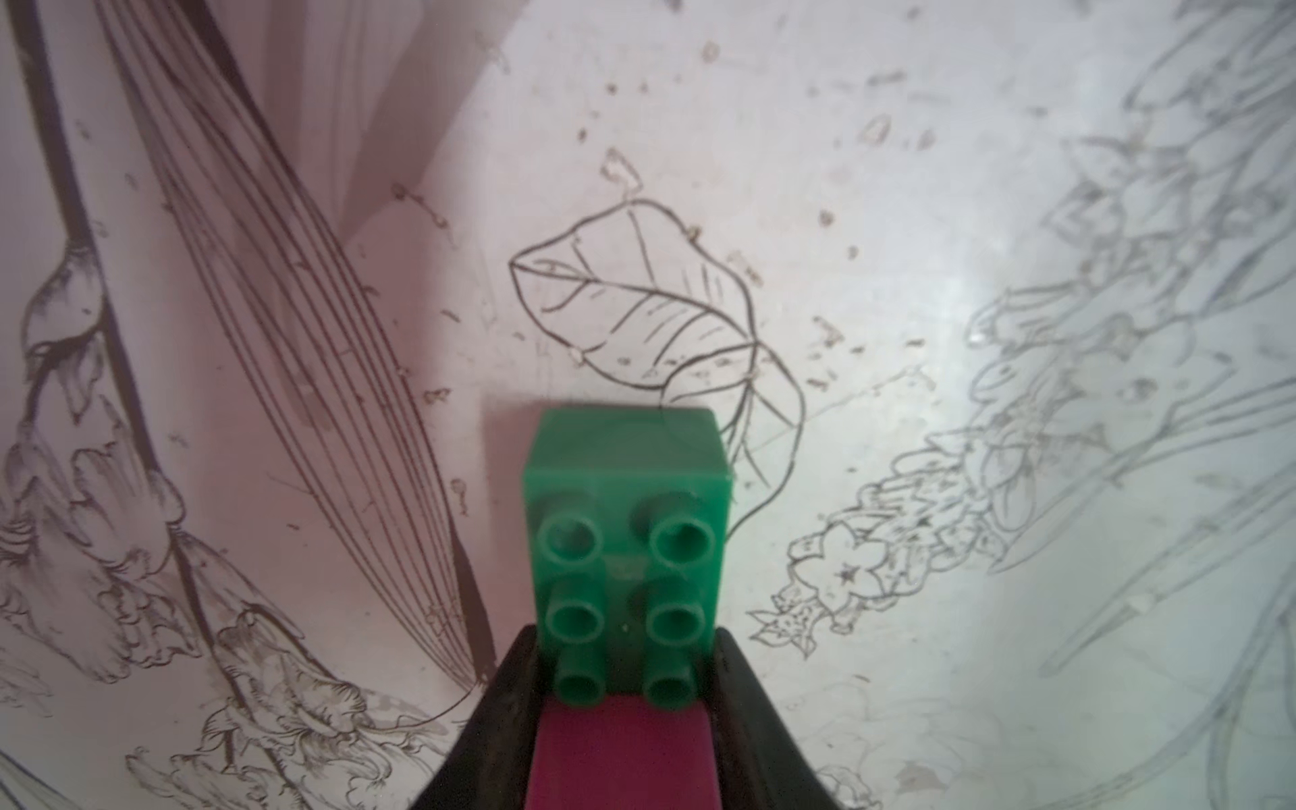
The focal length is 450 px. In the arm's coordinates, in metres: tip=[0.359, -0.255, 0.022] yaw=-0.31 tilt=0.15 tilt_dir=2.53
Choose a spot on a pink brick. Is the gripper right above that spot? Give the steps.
Pink brick: pixel (622, 750)
Where the gripper would land: (627, 653)
Error right in the image ≈ 0.002 m
Error up in the image ≈ -0.003 m
Image right, in the arm's axes = (cos(yaw), sin(yaw)) = (cos(-0.31), sin(-0.31)) = (0.952, -0.305)
Image up, in the arm's axes = (-sin(yaw), cos(yaw)) = (0.305, 0.952)
Move = error right · image right + error up · image up = 0.002 · (0.952, -0.305) + (-0.003) · (0.305, 0.952) = (0.001, -0.003) m
Target = tip + move = (0.359, -0.255) + (0.001, -0.003) = (0.360, -0.258) m
Distance to move = √(0.001² + (-0.003)²) = 0.003 m
Lined up (within 0.02 m)? 0.003 < 0.02, so yes
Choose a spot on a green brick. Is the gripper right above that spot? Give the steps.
Green brick: pixel (626, 534)
Where the gripper would land: (627, 653)
Error right in the image ≈ 0.001 m
Error up in the image ≈ 0.035 m
Image right, in the arm's axes = (cos(yaw), sin(yaw)) = (cos(-0.31), sin(-0.31)) = (0.952, -0.305)
Image up, in the arm's axes = (-sin(yaw), cos(yaw)) = (0.305, 0.952)
Move = error right · image right + error up · image up = 0.001 · (0.952, -0.305) + 0.035 · (0.305, 0.952) = (0.012, 0.033) m
Target = tip + move = (0.359, -0.255) + (0.012, 0.033) = (0.371, -0.222) m
Distance to move = √(0.012² + 0.033²) = 0.035 m
Lined up (within 0.02 m)? 0.035 ≥ 0.02, so no
